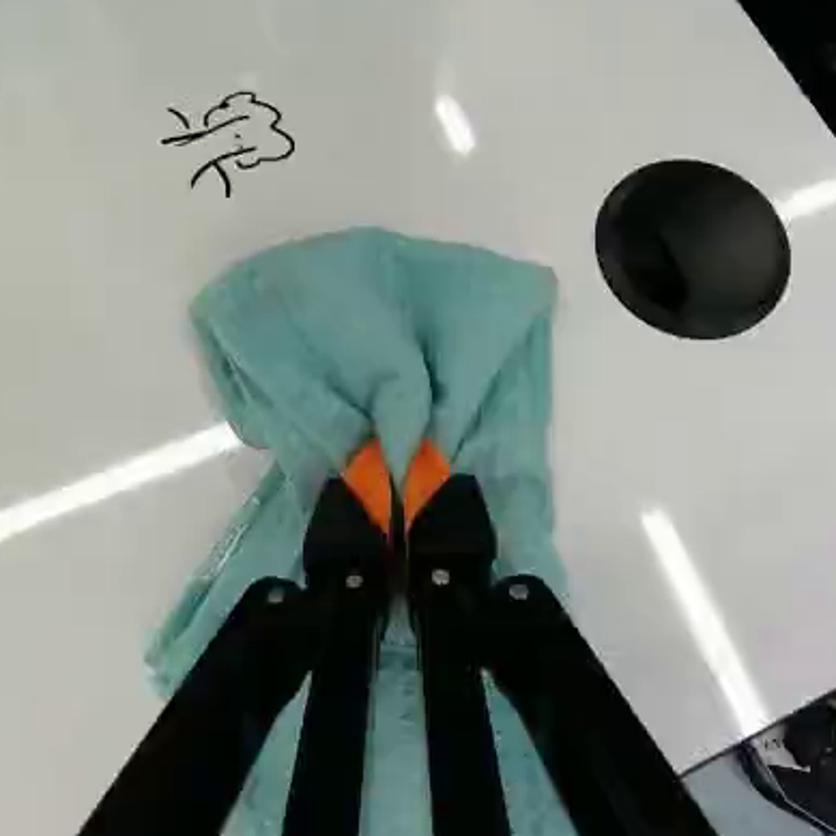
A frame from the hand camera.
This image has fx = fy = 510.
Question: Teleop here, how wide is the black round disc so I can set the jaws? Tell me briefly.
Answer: 0.091 m or so.

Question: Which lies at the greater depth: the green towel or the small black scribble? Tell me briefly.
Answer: The small black scribble.

